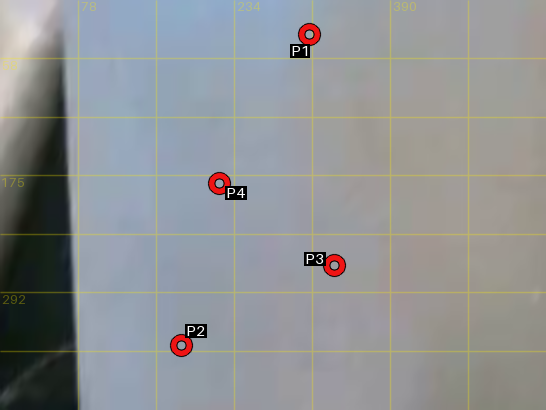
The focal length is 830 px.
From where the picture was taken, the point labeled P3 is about 56 mm away.
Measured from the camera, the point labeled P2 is 59 mm away.
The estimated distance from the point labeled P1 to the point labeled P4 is 11 mm.
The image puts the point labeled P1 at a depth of 52 mm.
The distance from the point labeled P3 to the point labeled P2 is 13 mm.
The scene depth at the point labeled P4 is 56 mm.
